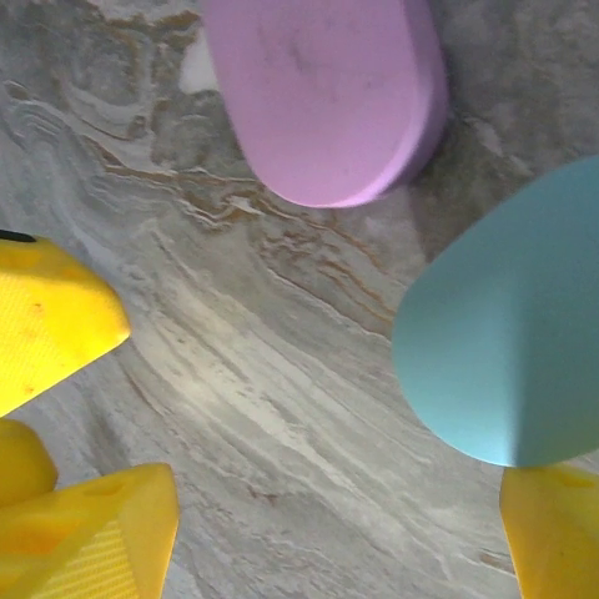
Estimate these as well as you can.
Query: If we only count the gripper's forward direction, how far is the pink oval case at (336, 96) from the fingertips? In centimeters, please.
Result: approximately 2.1 cm
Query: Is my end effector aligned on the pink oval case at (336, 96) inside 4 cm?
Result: no
